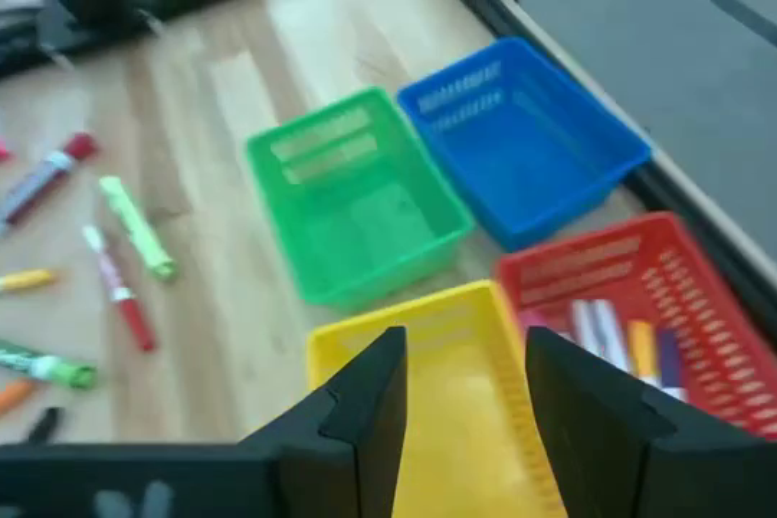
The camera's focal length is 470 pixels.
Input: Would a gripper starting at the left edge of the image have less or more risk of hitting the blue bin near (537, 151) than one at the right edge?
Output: Less
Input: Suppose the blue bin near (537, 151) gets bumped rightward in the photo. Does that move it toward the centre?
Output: No
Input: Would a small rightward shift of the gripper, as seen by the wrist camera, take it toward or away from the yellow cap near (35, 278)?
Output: Away from
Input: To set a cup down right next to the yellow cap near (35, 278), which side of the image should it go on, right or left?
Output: Left
